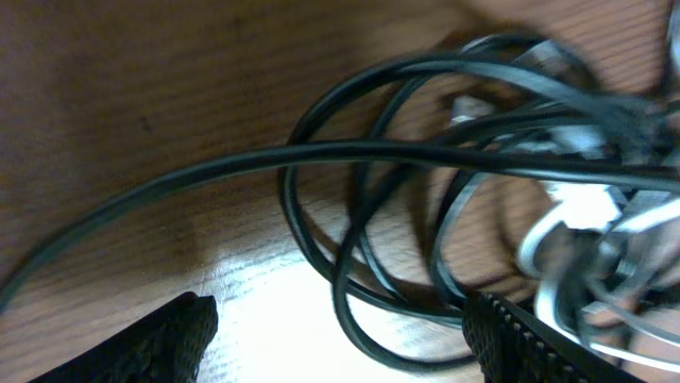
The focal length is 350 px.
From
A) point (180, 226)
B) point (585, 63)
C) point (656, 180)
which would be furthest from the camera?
point (585, 63)

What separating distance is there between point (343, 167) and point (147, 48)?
67 mm

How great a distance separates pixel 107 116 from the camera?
3.80 inches

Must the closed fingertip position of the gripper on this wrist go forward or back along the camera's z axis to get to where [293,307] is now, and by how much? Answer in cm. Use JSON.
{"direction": "forward", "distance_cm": 2.8}

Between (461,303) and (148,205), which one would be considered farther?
(461,303)

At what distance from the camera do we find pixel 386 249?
0.13 meters

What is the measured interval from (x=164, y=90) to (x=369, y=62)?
0.06 metres

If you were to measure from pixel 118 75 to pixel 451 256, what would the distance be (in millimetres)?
128

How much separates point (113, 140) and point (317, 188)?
62 mm

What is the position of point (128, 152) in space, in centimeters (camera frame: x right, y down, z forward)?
(-6.2, -1.1, 10.0)

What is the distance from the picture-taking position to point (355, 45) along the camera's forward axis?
11.0cm

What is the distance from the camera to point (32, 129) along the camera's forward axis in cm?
9.3

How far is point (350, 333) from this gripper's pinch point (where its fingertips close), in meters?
0.04

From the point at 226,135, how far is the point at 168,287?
53 mm

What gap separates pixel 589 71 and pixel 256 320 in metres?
0.16

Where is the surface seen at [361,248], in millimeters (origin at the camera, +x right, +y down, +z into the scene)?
(7, 20, 123)

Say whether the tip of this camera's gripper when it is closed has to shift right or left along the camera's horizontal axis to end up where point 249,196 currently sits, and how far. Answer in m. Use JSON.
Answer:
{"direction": "left", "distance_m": 0.029}

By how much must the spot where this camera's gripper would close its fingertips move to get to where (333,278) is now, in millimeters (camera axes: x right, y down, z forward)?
(-2, -4, 25)

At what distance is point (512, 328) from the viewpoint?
7.9cm

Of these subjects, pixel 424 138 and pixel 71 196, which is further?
pixel 424 138

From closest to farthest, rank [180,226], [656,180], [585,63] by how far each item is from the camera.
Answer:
[656,180], [180,226], [585,63]

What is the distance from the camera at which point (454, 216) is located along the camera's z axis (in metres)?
0.13

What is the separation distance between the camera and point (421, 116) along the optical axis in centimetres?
12.1

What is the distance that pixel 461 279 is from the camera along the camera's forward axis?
141mm

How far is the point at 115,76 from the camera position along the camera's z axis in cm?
9.5

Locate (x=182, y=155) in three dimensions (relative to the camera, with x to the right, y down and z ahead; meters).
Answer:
(-0.048, -0.011, 0.104)
